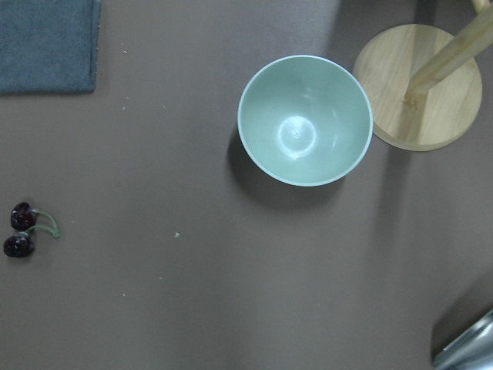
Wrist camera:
Give me the range from the camera to the pale green bowl. Give it in cm. A rough figure will do. Answer: 40cm from the camera.
For my lab report, what is the width of the pale green bowl in cm? A rough figure will do. Answer: Somewhere near 13cm.
